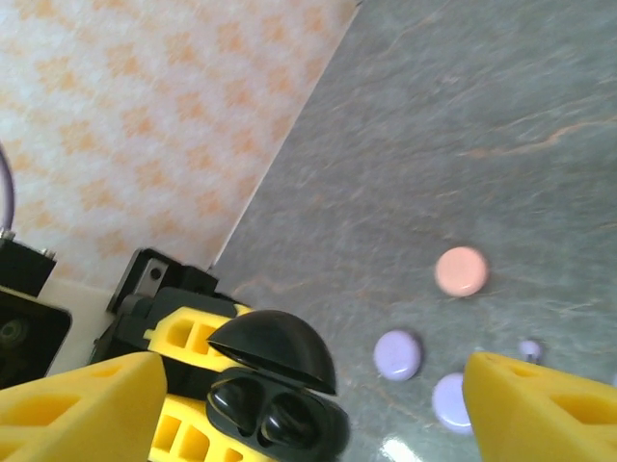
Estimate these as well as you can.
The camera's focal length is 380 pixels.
Would a small move of the gripper to the camera's right take it farther from the pale pink disc?
A) no
B) yes
=> A
As a shutter curtain closes across the frame starting from the right, which is hidden last, the black earbud seen at 287,423 or the pale pink disc?
A) the black earbud
B) the pale pink disc
=> A
